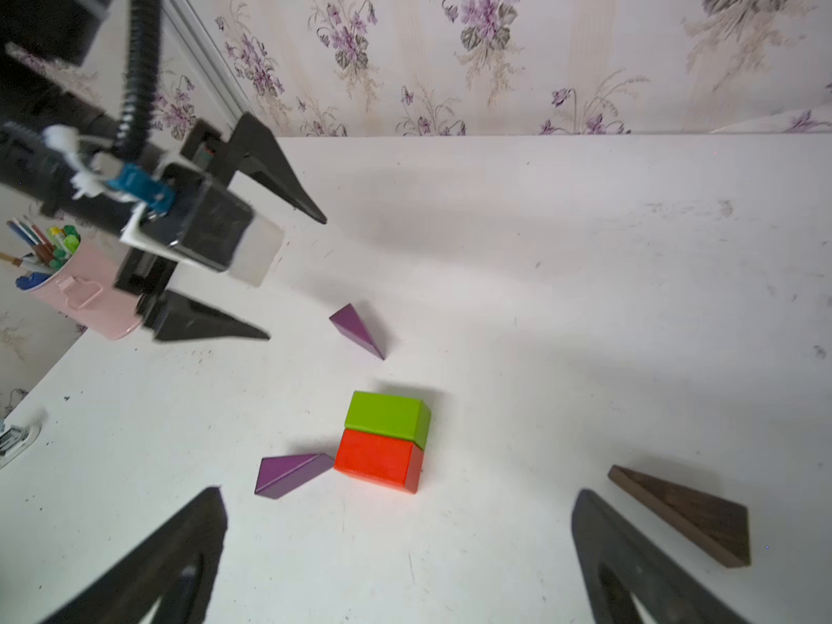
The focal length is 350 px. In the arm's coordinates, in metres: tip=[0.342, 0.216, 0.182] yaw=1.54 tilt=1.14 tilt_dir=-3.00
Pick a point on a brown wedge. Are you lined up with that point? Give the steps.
Brown wedge: pixel (686, 514)
Going straight down, the gripper lands at: (480, 561)
Gap right in the picture ≈ 0.114 m
Gap up in the picture ≈ 0.017 m
Picture right, in the arm's axes = (cos(yaw), sin(yaw)) = (cos(1.54), sin(1.54)) = (0.031, 1.000)
Picture up, in the arm's axes = (-sin(yaw), cos(yaw)) = (-1.000, 0.031)
Move = gap right * picture right + gap up * picture up = 0.114 * (0.031, 1.000) + 0.017 * (-1.000, 0.031) = (-0.013, 0.115) m
Target = tip + move = (0.342, 0.216) + (-0.013, 0.115) = (0.329, 0.331) m
Length of the move = sqrt((-0.013)^2 + 0.115^2) = 0.116 m
Lined up (within 0.02 m)? 0.116 >= 0.02, so no
